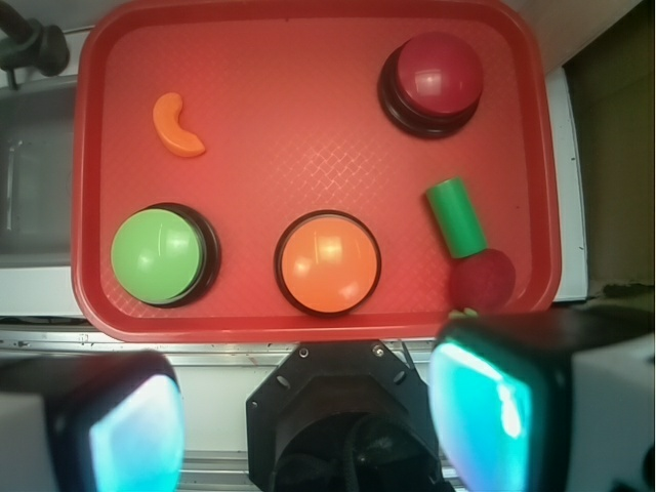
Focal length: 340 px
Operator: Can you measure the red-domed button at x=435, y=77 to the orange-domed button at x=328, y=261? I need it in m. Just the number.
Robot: 0.177
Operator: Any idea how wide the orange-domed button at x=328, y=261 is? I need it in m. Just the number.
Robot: 0.086
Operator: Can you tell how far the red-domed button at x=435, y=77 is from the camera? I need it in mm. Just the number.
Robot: 273
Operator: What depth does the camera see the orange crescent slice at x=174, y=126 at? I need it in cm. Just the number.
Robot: 29.8
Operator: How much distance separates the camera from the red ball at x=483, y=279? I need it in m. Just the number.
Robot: 0.272
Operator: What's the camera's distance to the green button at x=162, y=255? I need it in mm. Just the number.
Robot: 271
